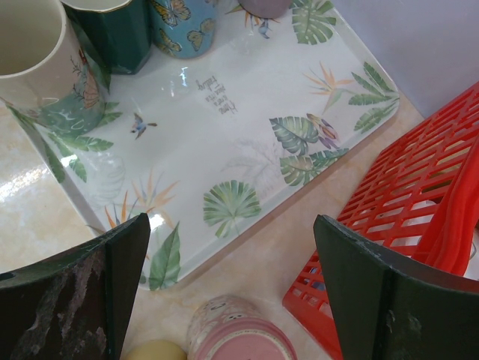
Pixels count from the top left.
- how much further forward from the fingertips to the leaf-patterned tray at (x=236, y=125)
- 219 mm.
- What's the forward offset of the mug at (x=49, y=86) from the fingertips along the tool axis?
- 130 mm.
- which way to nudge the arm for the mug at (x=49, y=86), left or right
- Left.
